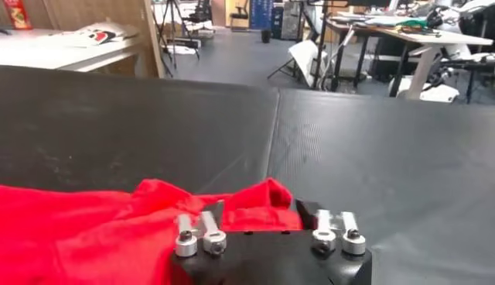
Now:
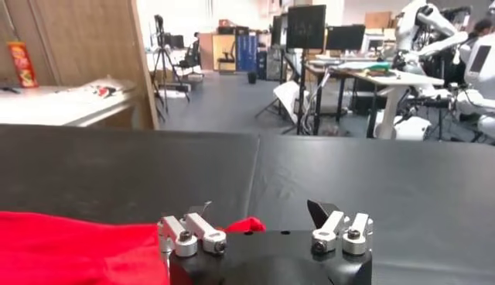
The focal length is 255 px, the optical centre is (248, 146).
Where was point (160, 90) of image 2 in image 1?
[168, 46]
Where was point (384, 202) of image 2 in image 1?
[446, 179]
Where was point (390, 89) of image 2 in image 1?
[427, 48]
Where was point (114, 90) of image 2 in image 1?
[114, 35]
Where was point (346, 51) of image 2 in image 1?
[373, 8]
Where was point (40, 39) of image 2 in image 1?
out of view
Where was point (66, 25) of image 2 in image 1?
out of view
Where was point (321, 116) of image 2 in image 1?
[339, 79]
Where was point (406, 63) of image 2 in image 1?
[443, 21]
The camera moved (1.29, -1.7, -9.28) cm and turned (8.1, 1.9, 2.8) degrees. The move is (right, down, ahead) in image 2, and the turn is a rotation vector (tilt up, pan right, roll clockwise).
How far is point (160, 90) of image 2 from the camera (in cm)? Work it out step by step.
In image 1: (168, 46)
Lens distortion: small
Corrected for the turn = (168, 46) rotated by (-8.1, -1.9, -2.8) degrees = (158, 89)
Shift in x = 158 - 160 = -2 px, too small to triangulate
Estimated depth ≈ 482.4 cm
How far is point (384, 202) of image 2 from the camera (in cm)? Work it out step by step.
In image 1: (446, 179)
Lens distortion: small
Corrected for the turn = (446, 179) rotated by (-8.1, -1.9, -2.8) degrees = (440, 206)
Shift in x = 440 - 384 = 56 px
Pixels from centre = 440 - 248 = 192 px
Depth = (focal length · move right - pixels from centre · move ahead) / shift = (255 · 1.29 - 192 · (-9.28)) / 56 = (328.95 - (-1781.76)) / 56 = 2110.71 / 56 = 37.7 cm
